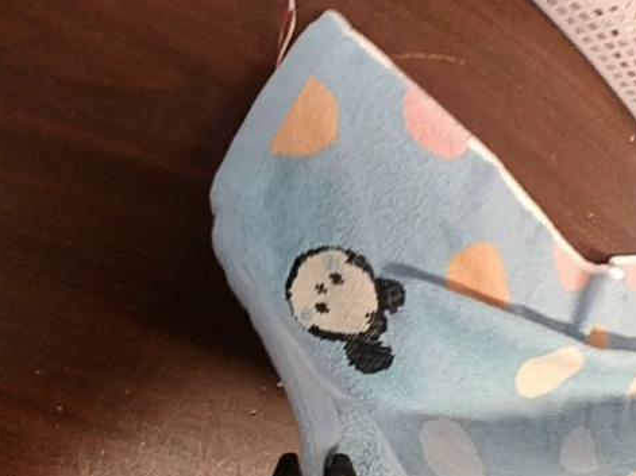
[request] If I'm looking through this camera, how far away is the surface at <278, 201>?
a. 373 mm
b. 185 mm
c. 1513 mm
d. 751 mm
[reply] b
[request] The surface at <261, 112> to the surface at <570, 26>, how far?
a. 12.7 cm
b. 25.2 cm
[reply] b
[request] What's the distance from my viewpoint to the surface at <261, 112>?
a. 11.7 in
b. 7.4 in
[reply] b
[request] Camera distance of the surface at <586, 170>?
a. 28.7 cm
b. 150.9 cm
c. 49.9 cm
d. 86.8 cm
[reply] a
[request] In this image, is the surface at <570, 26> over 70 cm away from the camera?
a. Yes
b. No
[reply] b
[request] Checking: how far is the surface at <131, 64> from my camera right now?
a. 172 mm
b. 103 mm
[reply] a
